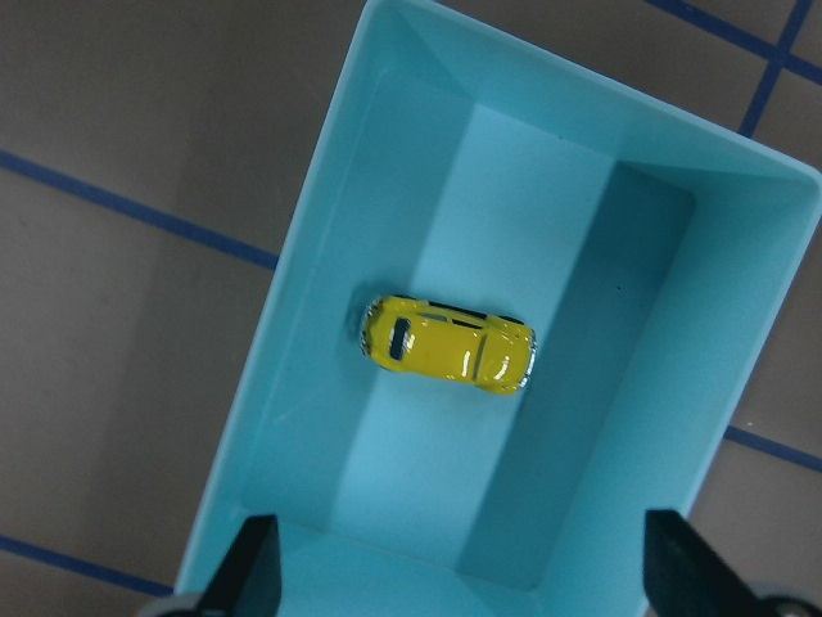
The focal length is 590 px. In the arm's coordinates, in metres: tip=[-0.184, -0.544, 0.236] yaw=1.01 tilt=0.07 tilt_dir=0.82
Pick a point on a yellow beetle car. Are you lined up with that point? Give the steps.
Yellow beetle car: at (424, 337)
Spot straight below the gripper: (413, 370)
Offset right in the image ~ 0.007 m
Offset up in the image ~ 0.021 m
Image right, in the arm's axes = (cos(yaw), sin(yaw)) = (cos(1.01), sin(1.01)) = (0.532, 0.847)
Image up, in the arm's axes = (-sin(yaw), cos(yaw)) = (-0.847, 0.532)
Move = offset right * image right + offset up * image up = 0.007 * (0.532, 0.847) + 0.021 * (-0.847, 0.532) = (-0.014, 0.017) m
Target = tip + move = (-0.184, -0.544) + (-0.014, 0.017) = (-0.198, -0.527) m
Length of the move = sqrt((-0.014)**2 + 0.017**2) = 0.022 m
Lined up (within 0.02 m)? 0.022 >= 0.02, so no
